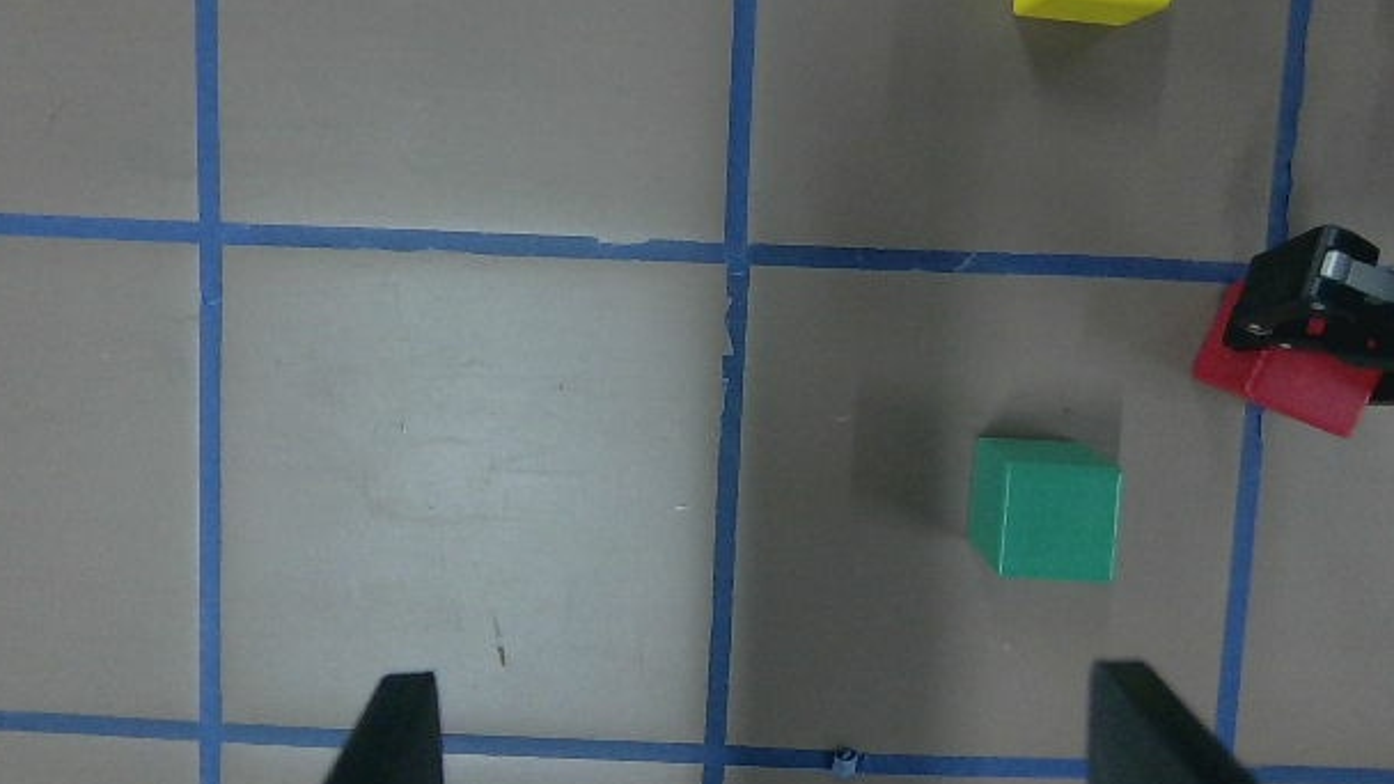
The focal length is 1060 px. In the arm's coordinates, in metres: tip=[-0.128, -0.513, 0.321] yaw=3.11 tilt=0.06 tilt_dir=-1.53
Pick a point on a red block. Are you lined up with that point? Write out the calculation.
Red block: pixel (1321, 390)
Where the gripper would land: (709, 392)
Gap right in the image ≈ 0.248 m
Gap up in the image ≈ 0.004 m
Image right, in the arm's axes = (cos(yaw), sin(yaw)) = (cos(3.11), sin(3.11)) = (-1.000, 0.032)
Image up, in the arm's axes = (-sin(yaw), cos(yaw)) = (-0.032, -1.000)
Move = gap right × image right + gap up × image up = 0.248 × (-1.000, 0.032) + 0.004 × (-0.032, -1.000) = (-0.248, 0.004) m
Target = tip + move = (-0.128, -0.513) + (-0.248, 0.004) = (-0.376, -0.509) m
Length of the move = √((-0.248)² + 0.004²) = 0.248 m
Lined up (within 0.02 m)? 0.248 ≥ 0.02, so no
